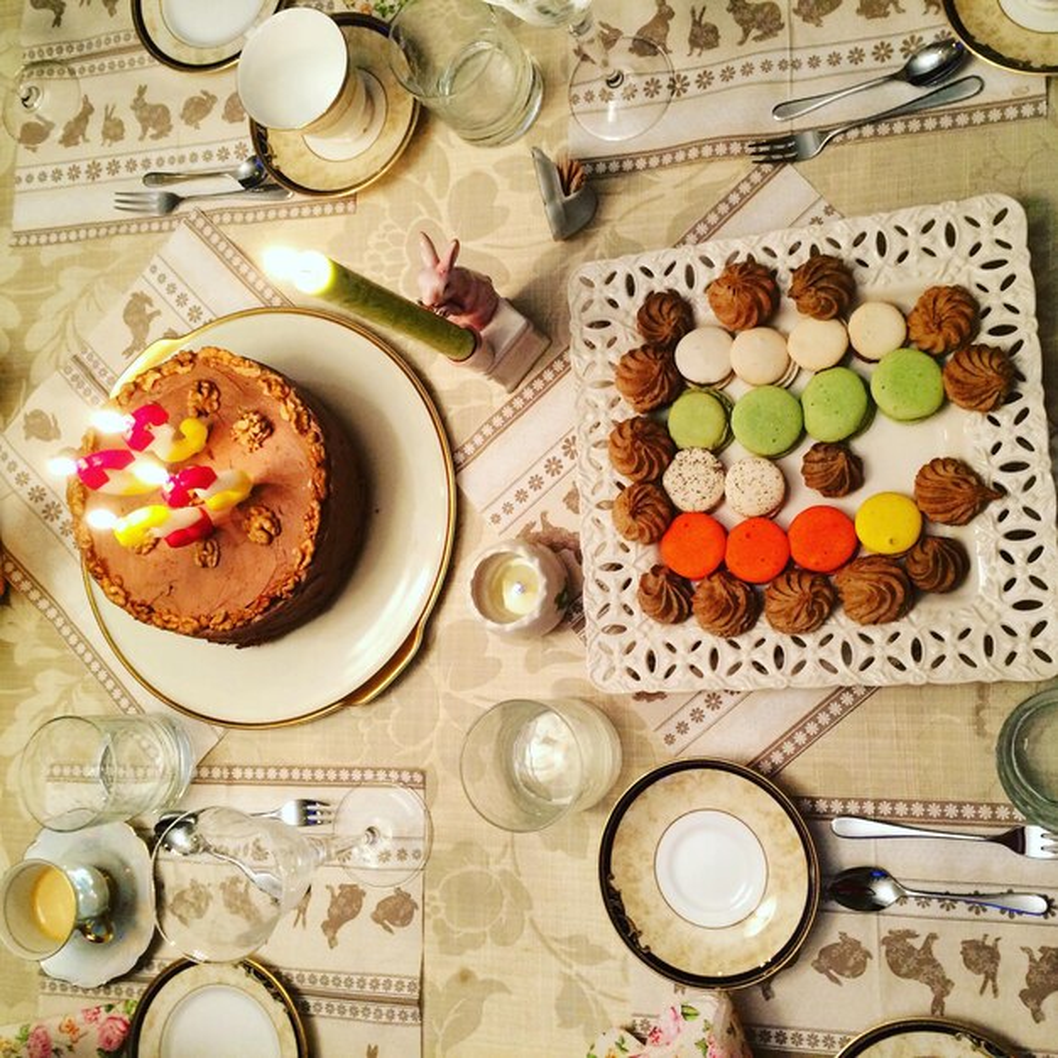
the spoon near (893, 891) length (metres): 0.146
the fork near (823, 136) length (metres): 0.168
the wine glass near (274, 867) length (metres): 0.194
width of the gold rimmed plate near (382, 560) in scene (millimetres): 291
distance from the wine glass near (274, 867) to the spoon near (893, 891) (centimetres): 41.6
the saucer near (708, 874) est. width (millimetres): 156
